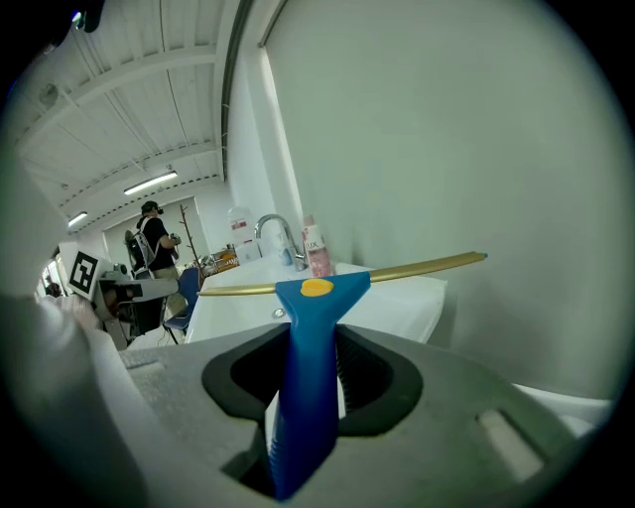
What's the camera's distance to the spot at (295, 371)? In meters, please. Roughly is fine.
0.08 m
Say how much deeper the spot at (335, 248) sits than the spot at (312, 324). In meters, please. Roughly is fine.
0.62 m
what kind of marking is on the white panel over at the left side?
it has a black and white square marker pattern, like a fiducial tag.
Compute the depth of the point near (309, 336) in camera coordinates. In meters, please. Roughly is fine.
0.09 m
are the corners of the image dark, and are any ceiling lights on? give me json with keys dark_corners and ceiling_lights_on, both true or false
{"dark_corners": true, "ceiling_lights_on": true}
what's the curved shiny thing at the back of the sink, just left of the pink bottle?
it's a silver faucet.
